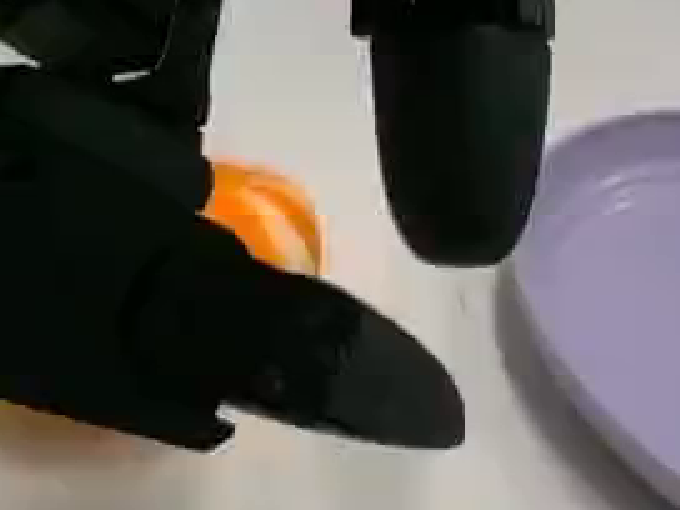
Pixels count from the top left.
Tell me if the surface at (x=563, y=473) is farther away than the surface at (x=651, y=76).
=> no
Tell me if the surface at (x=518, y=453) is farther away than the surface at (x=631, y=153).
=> no
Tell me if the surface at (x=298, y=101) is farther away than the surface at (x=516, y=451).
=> yes
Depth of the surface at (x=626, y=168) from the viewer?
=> The surface at (x=626, y=168) sits about 349 mm away.
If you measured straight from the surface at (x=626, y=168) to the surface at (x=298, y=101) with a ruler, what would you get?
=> Approximately 122 mm.
